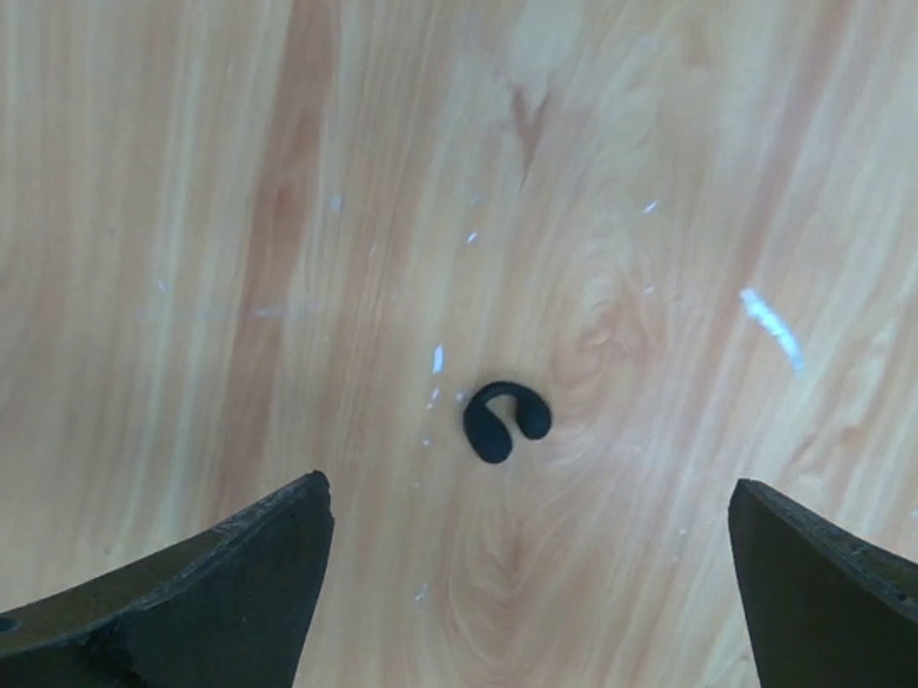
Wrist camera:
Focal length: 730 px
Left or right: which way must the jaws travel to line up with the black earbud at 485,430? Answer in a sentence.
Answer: Relative to the end effector, the black earbud at 485,430 falls on the left.
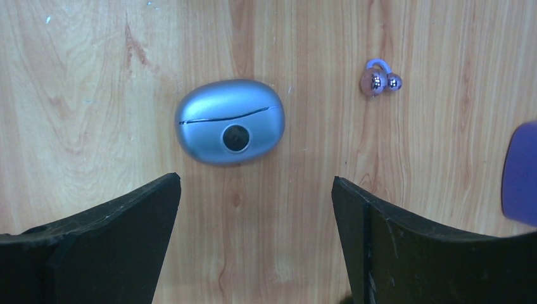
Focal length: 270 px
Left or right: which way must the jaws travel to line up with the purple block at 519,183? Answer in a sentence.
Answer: Relative to the end effector, the purple block at 519,183 falls on the right.
